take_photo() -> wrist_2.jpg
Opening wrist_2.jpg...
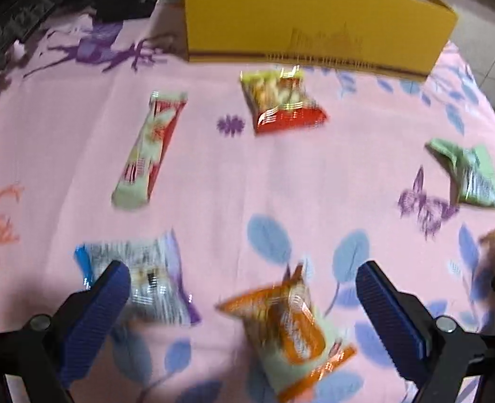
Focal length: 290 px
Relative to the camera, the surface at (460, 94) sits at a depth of 0.33 meters.
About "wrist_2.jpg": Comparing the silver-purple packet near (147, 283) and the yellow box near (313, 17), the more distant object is the yellow box.
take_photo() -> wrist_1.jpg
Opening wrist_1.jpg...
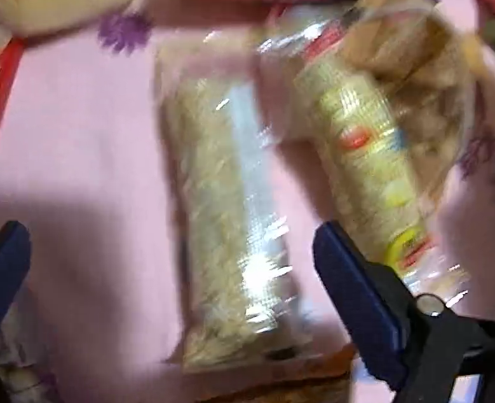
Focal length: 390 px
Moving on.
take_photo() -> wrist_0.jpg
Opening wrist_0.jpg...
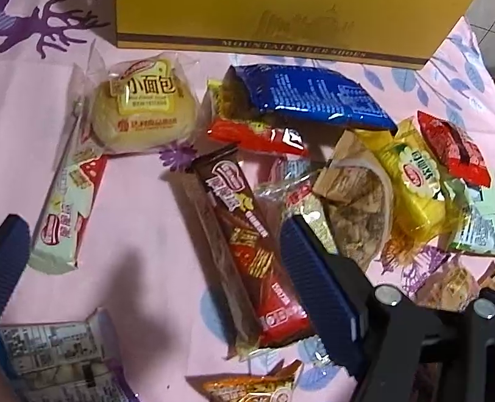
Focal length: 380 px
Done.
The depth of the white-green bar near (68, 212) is 0.21 meters.
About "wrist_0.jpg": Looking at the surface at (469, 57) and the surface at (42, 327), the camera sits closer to the surface at (42, 327).
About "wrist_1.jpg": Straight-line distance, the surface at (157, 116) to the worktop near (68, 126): 0.04 meters.
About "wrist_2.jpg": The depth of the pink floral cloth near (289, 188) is 0.23 meters.
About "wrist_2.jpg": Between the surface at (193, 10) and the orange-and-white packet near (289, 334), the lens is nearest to the orange-and-white packet near (289, 334).
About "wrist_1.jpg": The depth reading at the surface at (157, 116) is 0.15 meters.
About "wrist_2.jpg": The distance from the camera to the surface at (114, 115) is 0.26 meters.
